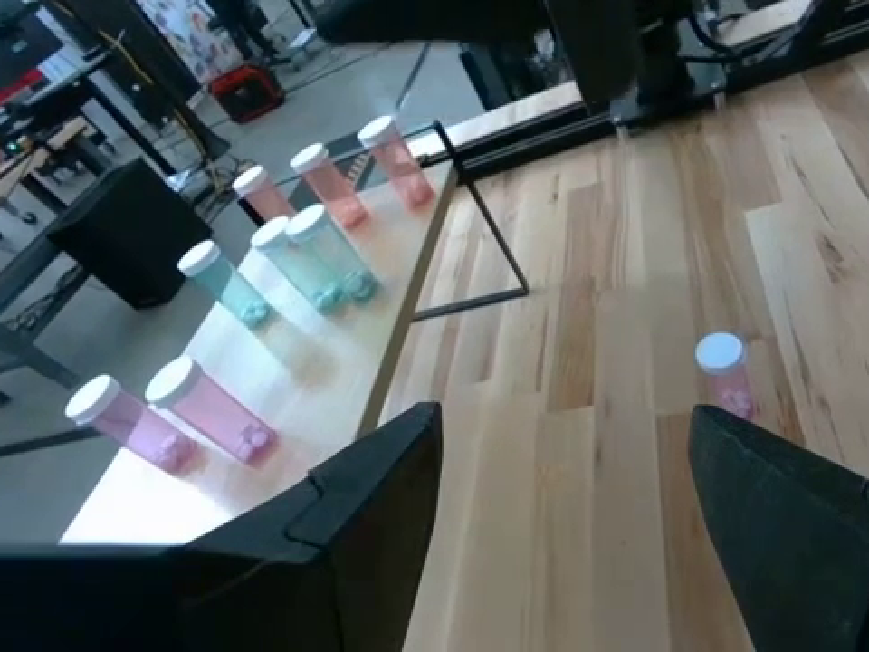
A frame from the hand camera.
the pink bottle at <104, 408> left-right relation to gripper: left
gripper tip distance to the white cap at <723, 346> (cm): 25.2
the pink bottle at <104, 408> distance from lens (cm): 29.7
